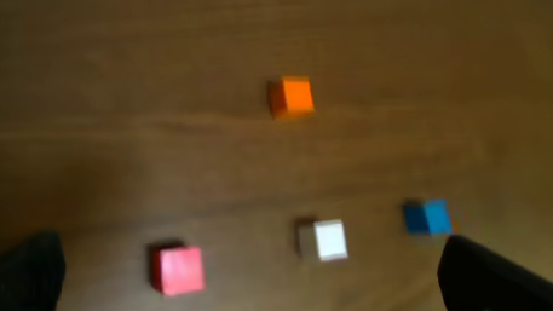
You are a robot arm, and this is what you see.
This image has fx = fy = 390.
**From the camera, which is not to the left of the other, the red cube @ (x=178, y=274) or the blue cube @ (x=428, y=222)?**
The blue cube.

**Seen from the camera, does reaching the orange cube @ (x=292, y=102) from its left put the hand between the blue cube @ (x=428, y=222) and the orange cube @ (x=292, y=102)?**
No.

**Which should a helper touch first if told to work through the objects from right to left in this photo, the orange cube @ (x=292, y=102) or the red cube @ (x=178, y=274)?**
The orange cube.

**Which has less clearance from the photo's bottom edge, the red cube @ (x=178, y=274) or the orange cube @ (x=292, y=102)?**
The red cube.

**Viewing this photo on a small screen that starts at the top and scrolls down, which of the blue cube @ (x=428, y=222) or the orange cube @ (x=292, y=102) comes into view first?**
The orange cube.

